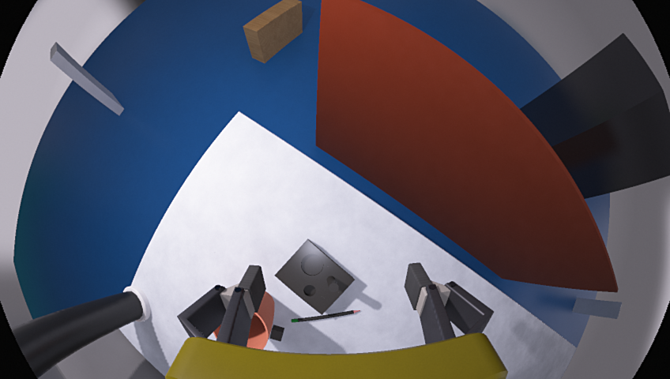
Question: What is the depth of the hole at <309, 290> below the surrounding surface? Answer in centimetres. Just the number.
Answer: 1.4

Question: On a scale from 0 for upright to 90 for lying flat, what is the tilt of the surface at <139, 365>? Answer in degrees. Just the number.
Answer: 0

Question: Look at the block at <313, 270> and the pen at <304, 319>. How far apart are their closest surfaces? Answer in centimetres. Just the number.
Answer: 1.1

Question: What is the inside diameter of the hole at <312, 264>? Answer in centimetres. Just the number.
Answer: 3.9

